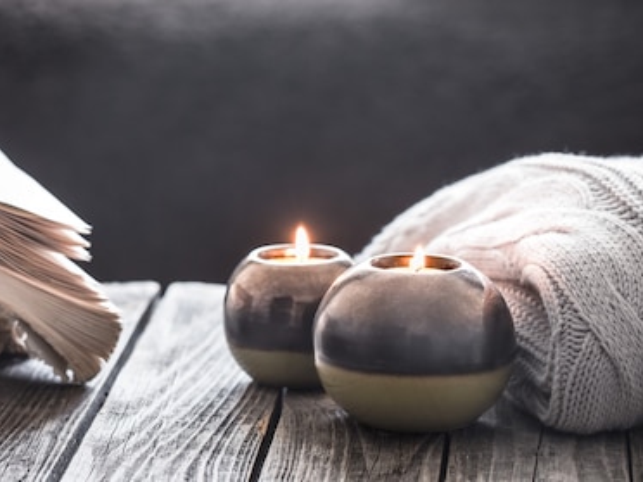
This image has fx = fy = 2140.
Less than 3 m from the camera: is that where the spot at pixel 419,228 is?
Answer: Yes.
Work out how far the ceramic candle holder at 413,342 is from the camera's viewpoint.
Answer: Somewhere near 1.04 m.
